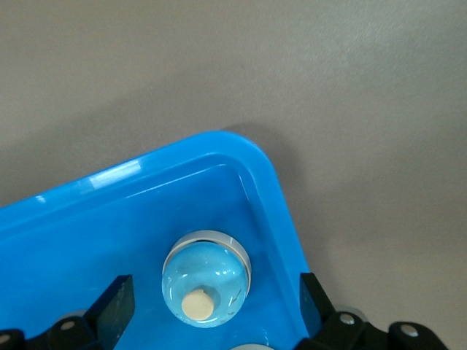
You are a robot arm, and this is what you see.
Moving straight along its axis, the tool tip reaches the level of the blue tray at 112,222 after 2 in.
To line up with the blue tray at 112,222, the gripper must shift left.
